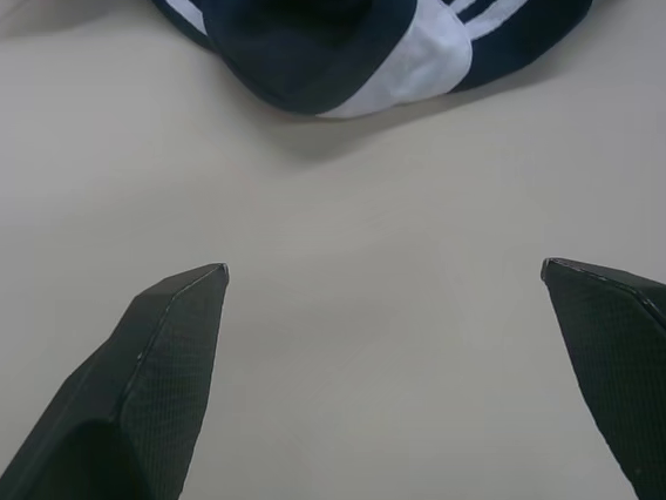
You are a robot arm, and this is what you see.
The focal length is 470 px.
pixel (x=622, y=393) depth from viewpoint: 3.0 in
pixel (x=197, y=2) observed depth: 10.0 in
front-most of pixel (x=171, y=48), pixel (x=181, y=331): pixel (x=181, y=331)
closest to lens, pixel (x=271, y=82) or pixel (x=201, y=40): pixel (x=271, y=82)
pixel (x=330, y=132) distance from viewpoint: 9.0 in
